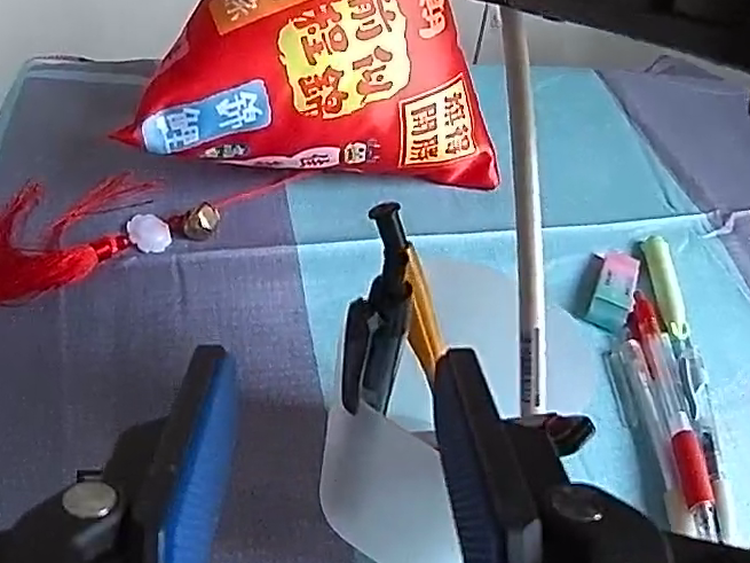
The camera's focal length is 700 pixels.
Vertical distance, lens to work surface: 246 millimeters
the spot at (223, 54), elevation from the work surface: 91 millimeters
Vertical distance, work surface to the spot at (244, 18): 102 millimeters
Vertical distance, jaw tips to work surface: 135 millimeters
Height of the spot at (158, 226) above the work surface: 0 millimeters
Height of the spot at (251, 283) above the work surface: 0 millimeters
